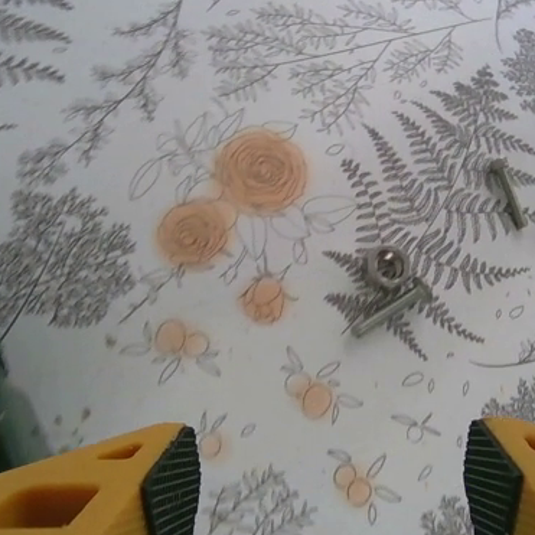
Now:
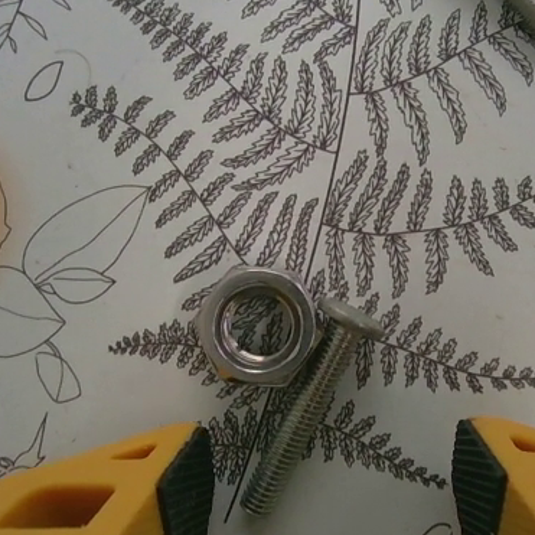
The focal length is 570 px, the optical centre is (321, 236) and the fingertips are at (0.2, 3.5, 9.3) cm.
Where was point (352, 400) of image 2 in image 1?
[404, 313]
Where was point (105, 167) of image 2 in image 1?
[345, 189]
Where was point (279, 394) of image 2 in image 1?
[378, 298]
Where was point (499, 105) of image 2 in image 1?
[493, 237]
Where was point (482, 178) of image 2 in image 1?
[478, 258]
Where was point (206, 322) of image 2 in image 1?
[370, 256]
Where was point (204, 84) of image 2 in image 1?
[391, 178]
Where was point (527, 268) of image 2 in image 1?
[482, 298]
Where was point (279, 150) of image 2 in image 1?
[410, 214]
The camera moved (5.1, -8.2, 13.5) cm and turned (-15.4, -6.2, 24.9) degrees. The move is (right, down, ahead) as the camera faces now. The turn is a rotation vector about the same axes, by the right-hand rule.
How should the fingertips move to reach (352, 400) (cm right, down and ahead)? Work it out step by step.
In image 1: (404, 313)
Lens distortion: small
Corrected for the turn = (404, 313) rotated by (15.4, 6.2, -24.9) degrees = (460, 106)
Disparity in y = 106 − 400 = -294 px
Pixels from centre = 106 − 236 = -130 px
Depth = (focal length × move down − pixels from centre × move ahead) / disparity = (570 × (-8.2) − (-130) × 13.5) / (-294) = (-4674 − (-1755)) / (-294) = -2919 / (-294) = 9.9 cm
Right of the camera = (x − centre x) × depth / focal length = (352 − 321) × 9.9 / 570 = 0.5 cm
Down from the camera = (y − centre y) × depth / focal length = (400 − 236) × 9.9 / 570 = 2.8 cm
Offset = (right, down, depth) − fingertips = (0.5, 2.8, 9.9) − (0.2, 3.5, 9.3) = (0.3, -0.7, 0.6) cm
Between the fingers? maybe
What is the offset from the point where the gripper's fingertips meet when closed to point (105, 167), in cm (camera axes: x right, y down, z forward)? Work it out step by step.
In image 1: (345, 189)
Lens distortion: small
Corrected for the turn = (345, 189) rotated by (15.4, 6.2, -24.9) degrees = (351, 11)
Disparity in x = 351 − 105 = 246 px
Pixels from centre = 351 − 321 = 30 px
Depth = (focal length × move right − pixels from centre × move ahead) / disparity = (570 × 5.1 − 30 × 13.5) / 246 = (2907 − 405) / 246 = 2502 / 246 = 10.2 cm
Right of the camera = (x − centre x) × depth / focal length = (105 − 321) × 10.2 / 570 = -3.9 cm
Down from the camera = (y − centre y) × depth / focal length = (167 − 236) × 10.2 / 570 = -1.2 cm
Offset = (right, down, depth) − fingertips = (-3.9, -1.2, 10.2) − (0.2, 3.5, 9.3) = (-4.1, -4.7, 0.9) cm
Between the fingers? no
